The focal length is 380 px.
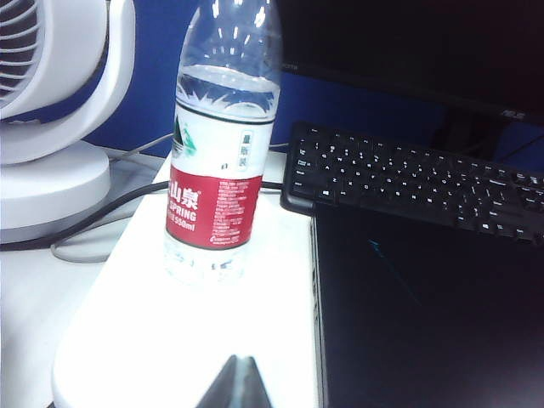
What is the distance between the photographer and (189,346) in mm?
234

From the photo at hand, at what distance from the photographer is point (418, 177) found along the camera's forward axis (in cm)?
48.2

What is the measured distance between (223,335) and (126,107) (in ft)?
1.459

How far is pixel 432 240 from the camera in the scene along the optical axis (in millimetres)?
366

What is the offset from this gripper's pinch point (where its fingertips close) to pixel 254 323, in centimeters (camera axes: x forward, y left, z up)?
(16.8, 0.8, -4.3)

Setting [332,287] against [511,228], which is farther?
[511,228]

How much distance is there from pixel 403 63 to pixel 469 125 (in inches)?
6.22

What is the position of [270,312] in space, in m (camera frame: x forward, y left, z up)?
(0.277, 0.006, -0.077)

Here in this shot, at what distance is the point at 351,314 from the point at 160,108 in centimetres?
45.0

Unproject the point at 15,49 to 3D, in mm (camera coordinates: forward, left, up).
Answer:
(284, 194, 115)

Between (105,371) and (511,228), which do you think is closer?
(105,371)

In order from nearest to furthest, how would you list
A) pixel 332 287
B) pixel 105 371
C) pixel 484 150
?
pixel 105 371 → pixel 332 287 → pixel 484 150

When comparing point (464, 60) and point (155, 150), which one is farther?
point (155, 150)

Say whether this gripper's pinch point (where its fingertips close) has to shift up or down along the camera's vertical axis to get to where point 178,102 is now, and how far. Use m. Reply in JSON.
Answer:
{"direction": "up", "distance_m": 0.101}

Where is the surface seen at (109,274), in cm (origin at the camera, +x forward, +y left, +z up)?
(27.2, 11.9, -4.9)

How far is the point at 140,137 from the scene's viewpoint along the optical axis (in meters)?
0.598

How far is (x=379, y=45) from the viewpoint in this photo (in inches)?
16.89

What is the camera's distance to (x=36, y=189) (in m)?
0.343

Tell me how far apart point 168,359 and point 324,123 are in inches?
17.79

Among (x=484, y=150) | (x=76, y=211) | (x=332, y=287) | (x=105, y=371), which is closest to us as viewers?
(x=105, y=371)

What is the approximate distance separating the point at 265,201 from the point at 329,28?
0.200 meters

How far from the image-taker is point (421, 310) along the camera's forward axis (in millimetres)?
270

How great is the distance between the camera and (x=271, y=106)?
0.803ft

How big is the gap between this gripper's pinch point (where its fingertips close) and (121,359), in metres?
0.150

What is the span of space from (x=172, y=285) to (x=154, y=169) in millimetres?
297

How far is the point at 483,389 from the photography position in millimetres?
218

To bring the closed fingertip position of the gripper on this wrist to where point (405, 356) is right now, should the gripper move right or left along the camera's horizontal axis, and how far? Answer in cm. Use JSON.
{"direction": "right", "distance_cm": 8.4}
